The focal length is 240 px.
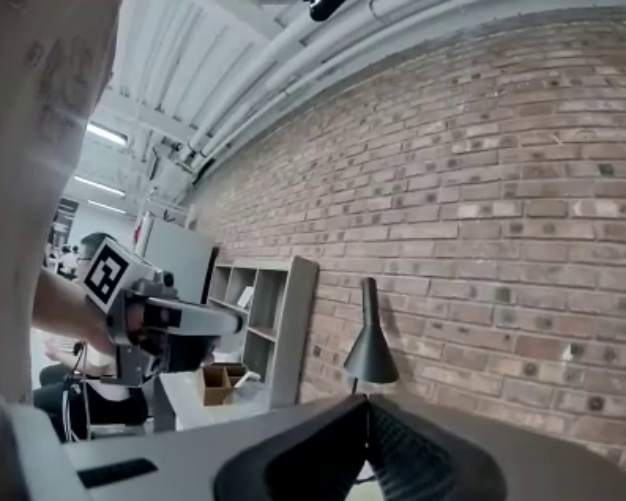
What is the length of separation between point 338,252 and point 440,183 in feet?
1.537

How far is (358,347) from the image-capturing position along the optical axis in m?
0.556

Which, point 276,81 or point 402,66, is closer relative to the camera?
point 402,66

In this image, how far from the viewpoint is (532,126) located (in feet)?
1.625

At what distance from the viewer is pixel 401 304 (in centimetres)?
67.6

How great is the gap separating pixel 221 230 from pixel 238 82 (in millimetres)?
1226

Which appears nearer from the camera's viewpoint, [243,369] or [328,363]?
[328,363]

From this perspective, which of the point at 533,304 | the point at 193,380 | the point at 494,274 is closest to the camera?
the point at 533,304

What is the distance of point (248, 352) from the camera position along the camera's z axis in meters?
1.048

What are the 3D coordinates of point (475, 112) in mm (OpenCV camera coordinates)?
(540, -509, 657)

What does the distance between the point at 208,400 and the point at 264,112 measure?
2041 mm

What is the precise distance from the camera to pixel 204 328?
25.2 cm

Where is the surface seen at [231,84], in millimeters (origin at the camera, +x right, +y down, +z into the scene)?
(-673, -1283, 1682)

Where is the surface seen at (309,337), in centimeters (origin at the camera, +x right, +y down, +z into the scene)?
(-2.1, 36.0, 94.3)

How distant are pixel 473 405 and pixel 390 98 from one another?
1.275 meters

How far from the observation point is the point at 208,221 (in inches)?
103.90

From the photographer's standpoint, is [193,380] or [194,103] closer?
[193,380]

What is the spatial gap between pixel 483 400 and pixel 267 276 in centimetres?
99.1

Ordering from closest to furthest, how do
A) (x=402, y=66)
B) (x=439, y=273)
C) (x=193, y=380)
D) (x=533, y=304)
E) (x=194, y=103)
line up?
(x=533, y=304)
(x=439, y=273)
(x=193, y=380)
(x=402, y=66)
(x=194, y=103)

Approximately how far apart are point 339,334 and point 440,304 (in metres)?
0.392

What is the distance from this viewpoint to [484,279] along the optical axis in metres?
0.509

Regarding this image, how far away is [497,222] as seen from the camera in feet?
1.709

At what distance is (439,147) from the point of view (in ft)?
2.405
